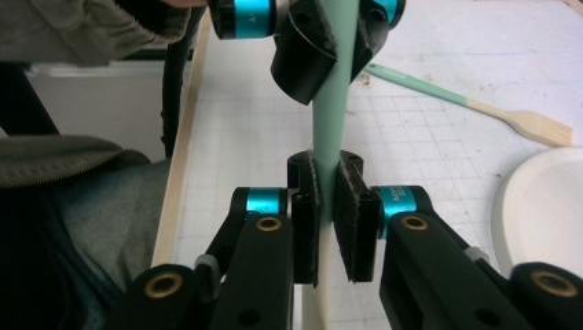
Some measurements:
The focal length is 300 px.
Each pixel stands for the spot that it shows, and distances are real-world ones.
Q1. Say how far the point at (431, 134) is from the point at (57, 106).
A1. 55.3 in

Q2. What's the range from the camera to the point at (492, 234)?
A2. It's roughly 8.5 in from the lens.

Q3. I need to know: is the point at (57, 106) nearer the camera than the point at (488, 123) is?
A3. nope

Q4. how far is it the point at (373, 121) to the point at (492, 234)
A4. approx 5.2 in

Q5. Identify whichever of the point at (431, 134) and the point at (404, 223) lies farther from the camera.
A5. The point at (431, 134) is farther.

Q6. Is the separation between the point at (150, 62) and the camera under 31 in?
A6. nope

